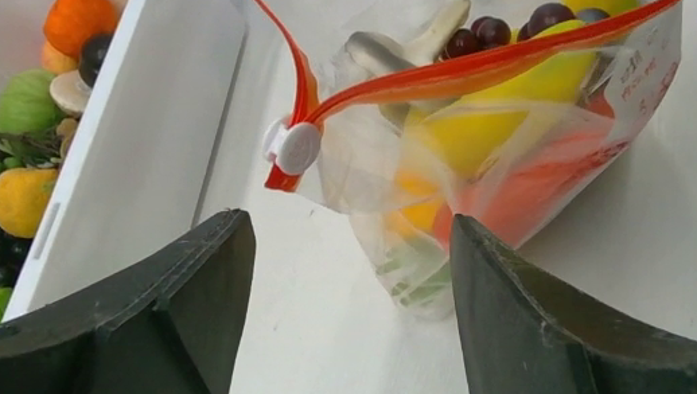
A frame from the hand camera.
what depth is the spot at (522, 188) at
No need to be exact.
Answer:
24 cm
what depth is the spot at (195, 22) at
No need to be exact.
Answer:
52 cm
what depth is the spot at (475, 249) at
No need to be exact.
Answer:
12 cm
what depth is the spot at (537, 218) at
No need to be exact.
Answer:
26 cm
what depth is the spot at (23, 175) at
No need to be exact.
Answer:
49 cm
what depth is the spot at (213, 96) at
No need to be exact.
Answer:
55 cm
